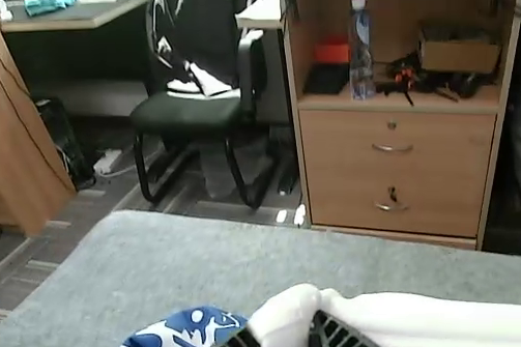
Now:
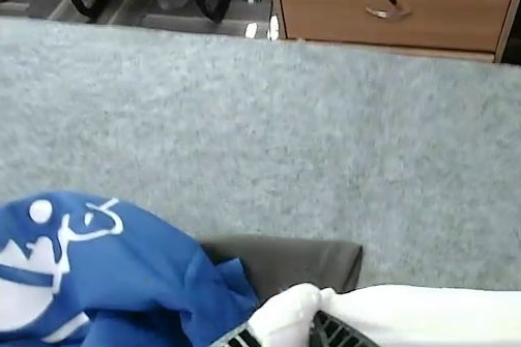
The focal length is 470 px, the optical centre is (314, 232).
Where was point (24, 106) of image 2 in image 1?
[160, 264]
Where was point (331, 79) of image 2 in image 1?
[347, 254]
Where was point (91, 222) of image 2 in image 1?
[223, 321]
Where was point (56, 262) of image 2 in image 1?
[202, 342]
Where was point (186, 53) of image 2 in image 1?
[259, 237]
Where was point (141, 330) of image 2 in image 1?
out of view
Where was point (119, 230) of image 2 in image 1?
[237, 325]
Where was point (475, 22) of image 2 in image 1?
[458, 216]
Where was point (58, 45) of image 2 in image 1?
[180, 229]
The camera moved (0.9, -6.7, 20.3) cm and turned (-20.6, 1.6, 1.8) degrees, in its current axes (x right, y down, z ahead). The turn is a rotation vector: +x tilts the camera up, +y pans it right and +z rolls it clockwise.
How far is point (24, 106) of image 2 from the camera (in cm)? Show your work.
Match in image 1: (160, 264)
Lens distortion: small
Without the rotation = (160, 264) rotated by (20.6, -1.6, -1.8) degrees = (137, 96)
Parallax in x = 137 - 24 = 113 px
Pixels from centre = 137 - 314 = -177 px
Depth = (focal length · move right - pixels from centre · move ahead) / parallax = (470 · 0.9 - (-177) · 20.3) / 113 = (423 - (-3593.1)) / 113 = 4016.1 / 113 = 35.5 cm
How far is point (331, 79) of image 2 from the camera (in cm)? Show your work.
Match in image 1: (347, 254)
Lens distortion: small
Without the rotation = (347, 254) rotated by (20.6, -1.6, -1.8) degrees = (333, 79)
Parallax in x = 333 - 331 = 2 px, too small to triangulate
Estimated depth ≈ 35.1 cm
